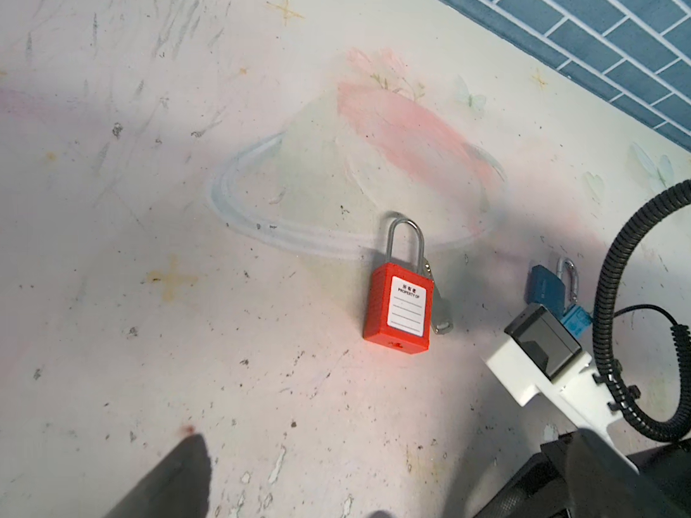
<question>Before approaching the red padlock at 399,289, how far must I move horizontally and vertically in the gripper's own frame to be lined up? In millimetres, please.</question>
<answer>Shift 12 mm to the right and 83 mm down.</answer>
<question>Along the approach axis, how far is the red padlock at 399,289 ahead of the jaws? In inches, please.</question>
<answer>The red padlock at 399,289: 6.4 in.</answer>
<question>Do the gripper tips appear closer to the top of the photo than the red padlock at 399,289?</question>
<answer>No.</answer>
